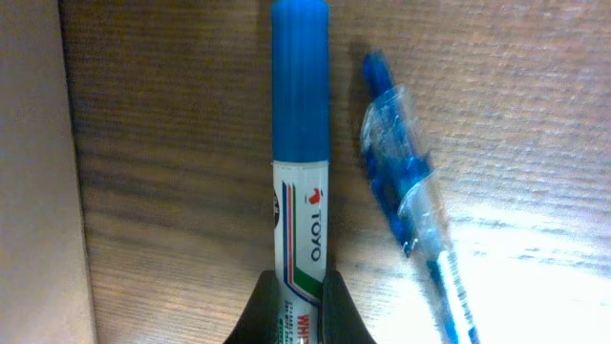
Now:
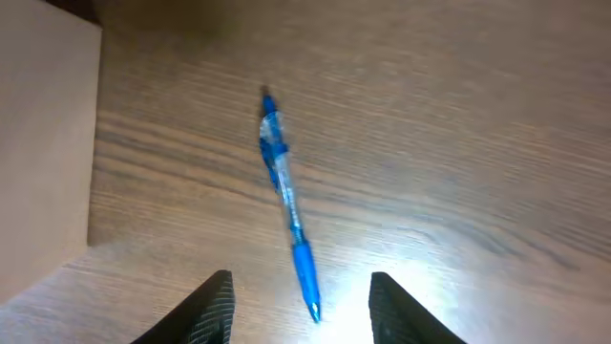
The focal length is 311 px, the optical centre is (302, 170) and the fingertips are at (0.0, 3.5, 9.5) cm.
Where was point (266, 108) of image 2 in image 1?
[374, 80]
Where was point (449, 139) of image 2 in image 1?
out of view
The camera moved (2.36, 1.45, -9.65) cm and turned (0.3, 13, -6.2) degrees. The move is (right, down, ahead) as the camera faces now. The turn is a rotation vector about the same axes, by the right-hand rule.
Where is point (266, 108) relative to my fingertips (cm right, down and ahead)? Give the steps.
In image 1: (374, 80)
Lens distortion: small
With the camera's turn undone = (374, 80) rotated by (-0.3, -13, 6.2) degrees = (311, 89)
Shift in x = 311 - 266 = 45 px
Pixels from centre = 311 - 302 = 9 px
Depth = (focal length * move right - pixels from centre * move ahead) / shift = (311 * 2.36 - 9 * (-9.65)) / 45 = (733.96 - (-86.85)) / 45 = 820.81 / 45 = 18.2 cm
Right of the camera = (x - centre x) * depth / focal length = (266 - 302) * 18.2 / 311 = -2.1 cm
Down from the camera = (y - centre y) * depth / focal length = (108 - 170) * 18.2 / 311 = -3.6 cm
Offset = (right, down, depth) - fingertips = (-2.1, -3.6, 18.2) - (0.0, 3.5, 9.5) = (-2.1, -7.1, 8.7) cm
Would the fingertips close on that exact spot? no
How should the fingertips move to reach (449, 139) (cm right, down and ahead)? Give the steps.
In image 1: out of view, so can't triangulate
Depth ≈ 18.7 cm
Right of the camera = (x - centre x) * depth / focal length = (449 - 302) * 18.7 / 311 = 8.8 cm
Down from the camera = (y - centre y) * depth / focal length = (139 - 170) * 18.7 / 311 = -1.9 cm
Offset = (right, down, depth) - fingertips = (8.8, -1.9, 18.7) - (0.0, 3.5, 9.5) = (8.8, -5.4, 9.2) cm
Would the fingertips close on that exact spot? no
